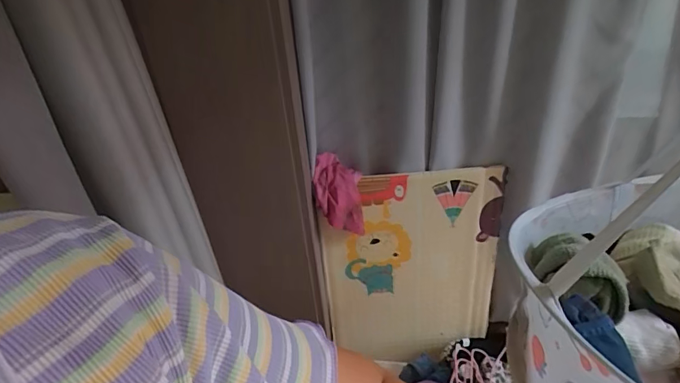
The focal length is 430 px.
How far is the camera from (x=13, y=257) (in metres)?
0.164

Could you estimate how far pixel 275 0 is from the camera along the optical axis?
665 millimetres

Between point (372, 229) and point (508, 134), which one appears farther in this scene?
point (372, 229)

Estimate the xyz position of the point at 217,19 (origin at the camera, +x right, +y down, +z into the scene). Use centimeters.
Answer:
(-20.4, -28.5, 72.2)

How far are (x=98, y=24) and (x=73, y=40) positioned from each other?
1.81 inches

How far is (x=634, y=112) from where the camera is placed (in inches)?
33.03

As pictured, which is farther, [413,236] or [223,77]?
[413,236]

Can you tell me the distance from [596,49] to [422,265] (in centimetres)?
57.2

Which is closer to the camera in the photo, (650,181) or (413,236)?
(650,181)

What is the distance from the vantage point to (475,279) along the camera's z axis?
3.457 feet

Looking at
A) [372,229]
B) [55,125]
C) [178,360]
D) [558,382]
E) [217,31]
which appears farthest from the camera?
[372,229]

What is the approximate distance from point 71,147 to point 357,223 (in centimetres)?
55.1

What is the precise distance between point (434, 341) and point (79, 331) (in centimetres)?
108.2

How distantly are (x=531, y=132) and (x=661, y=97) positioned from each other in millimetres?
235

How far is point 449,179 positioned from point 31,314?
841 mm

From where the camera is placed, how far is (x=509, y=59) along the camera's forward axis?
805 mm

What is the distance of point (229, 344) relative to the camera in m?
0.213

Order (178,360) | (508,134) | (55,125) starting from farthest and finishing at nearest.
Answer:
(508,134)
(55,125)
(178,360)

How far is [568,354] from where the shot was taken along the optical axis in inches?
12.62

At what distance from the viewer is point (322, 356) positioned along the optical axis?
282mm

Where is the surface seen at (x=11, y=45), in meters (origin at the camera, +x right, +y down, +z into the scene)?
(-0.422, -0.187, 0.557)

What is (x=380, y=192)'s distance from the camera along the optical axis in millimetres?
932

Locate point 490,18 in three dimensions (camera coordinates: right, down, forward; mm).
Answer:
(262, -300, 756)
